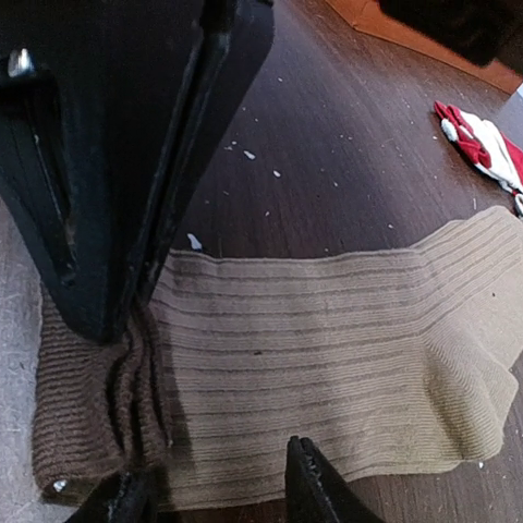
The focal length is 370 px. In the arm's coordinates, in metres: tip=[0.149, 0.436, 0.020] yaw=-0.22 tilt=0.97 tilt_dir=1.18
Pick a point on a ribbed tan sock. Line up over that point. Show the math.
Ribbed tan sock: pixel (378, 356)
Where the gripper would land: (216, 457)
Offset right in the image ≈ 0.064 m
Offset up in the image ≈ 0.032 m
Image right, in the arm's axes = (cos(yaw), sin(yaw)) = (cos(-0.22), sin(-0.22)) = (0.976, -0.218)
Image up, in the arm's axes = (-sin(yaw), cos(yaw)) = (0.218, 0.976)
Move = offset right × image right + offset up × image up = 0.064 × (0.976, -0.218) + 0.032 × (0.218, 0.976) = (0.069, 0.017) m
New position = tip + move = (0.149, 0.436) + (0.069, 0.017) = (0.218, 0.453) m
Distance to move = √(0.069² + 0.017²) = 0.071 m
Lined up to begin with (within 0.02 m)? 0.071 ≥ 0.02, so no
